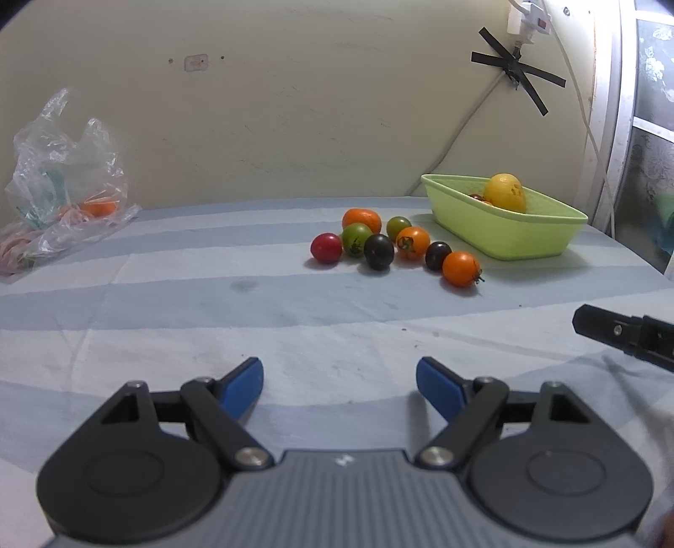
What's the distance from my viewpoint to the surface at (365, 336)? In cm, please. Return JSON. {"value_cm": 19.2}
How far back from the lens is the surface at (367, 45)? In cm, please. Return JSON. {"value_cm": 34.6}
Looking at this photo, what's the depth of the surface at (254, 286)? In cm, please. Return JSON. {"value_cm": 23.3}
depth of the surface at (451, 202)
In cm, please. Return JSON. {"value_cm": 31.1}
How far does the surface at (88, 302) lie from the point of view of this shot? In cm, please. Return JSON. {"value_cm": 20.3}
For this image, determine the depth of the surface at (544, 286). In cm, please. Return JSON. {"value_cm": 25.0}
